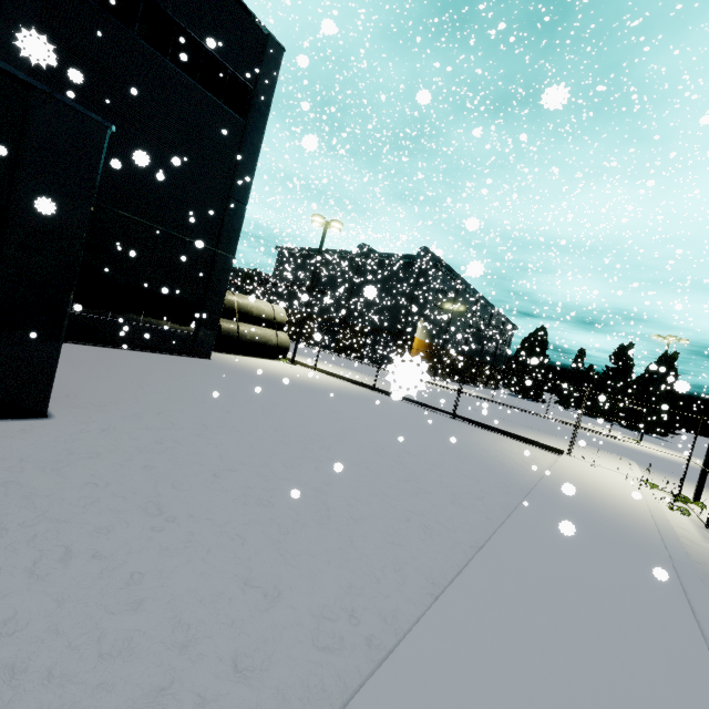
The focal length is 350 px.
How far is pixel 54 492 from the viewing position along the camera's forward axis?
13.6 ft

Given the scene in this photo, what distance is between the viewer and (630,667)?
11.4ft

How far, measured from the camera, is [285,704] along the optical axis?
2484 millimetres

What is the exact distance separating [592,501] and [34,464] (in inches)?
447

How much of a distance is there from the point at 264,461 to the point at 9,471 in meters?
3.45

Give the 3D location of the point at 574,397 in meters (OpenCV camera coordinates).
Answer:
(38.60, 7.49, 62.22)

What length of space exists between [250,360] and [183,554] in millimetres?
17738

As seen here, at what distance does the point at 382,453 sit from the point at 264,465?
355 centimetres

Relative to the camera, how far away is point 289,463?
6.81m

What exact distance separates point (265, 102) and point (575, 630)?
20507 millimetres

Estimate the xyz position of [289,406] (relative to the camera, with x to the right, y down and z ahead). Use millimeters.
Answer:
(-2137, 1698, 11688)

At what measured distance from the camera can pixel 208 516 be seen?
445cm

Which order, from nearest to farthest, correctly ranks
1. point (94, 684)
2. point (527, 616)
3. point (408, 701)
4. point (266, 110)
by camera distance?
point (94, 684)
point (408, 701)
point (527, 616)
point (266, 110)

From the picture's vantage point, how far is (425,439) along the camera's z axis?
11922 millimetres

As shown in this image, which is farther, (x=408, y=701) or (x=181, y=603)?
(x=181, y=603)

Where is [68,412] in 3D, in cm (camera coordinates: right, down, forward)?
(-530, 108, 656)

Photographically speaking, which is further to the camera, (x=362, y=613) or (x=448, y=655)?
(x=362, y=613)

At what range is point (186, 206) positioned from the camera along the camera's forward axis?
591 inches

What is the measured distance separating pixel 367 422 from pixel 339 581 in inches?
328

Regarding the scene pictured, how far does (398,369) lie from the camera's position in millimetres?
1542

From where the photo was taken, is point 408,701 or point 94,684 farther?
point 408,701

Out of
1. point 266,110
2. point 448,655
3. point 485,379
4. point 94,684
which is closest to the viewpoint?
point 94,684

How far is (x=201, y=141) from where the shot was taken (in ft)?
48.8
